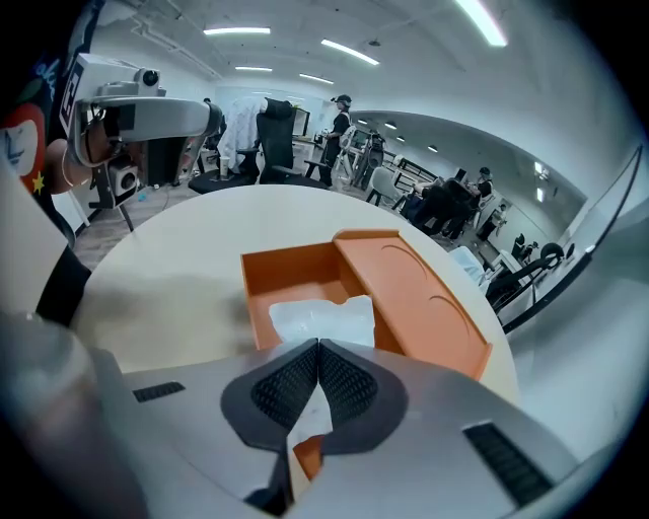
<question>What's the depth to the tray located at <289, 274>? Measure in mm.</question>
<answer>~221 mm</answer>
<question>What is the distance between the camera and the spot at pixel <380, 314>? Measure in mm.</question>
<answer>~145 mm</answer>
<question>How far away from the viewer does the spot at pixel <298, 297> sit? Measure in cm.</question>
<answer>~22.1 cm</answer>
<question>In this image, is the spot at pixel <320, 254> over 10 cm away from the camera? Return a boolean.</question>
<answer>true</answer>
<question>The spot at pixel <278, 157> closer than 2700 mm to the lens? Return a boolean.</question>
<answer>true</answer>
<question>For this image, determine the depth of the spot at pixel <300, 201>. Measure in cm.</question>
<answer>~46.5 cm</answer>
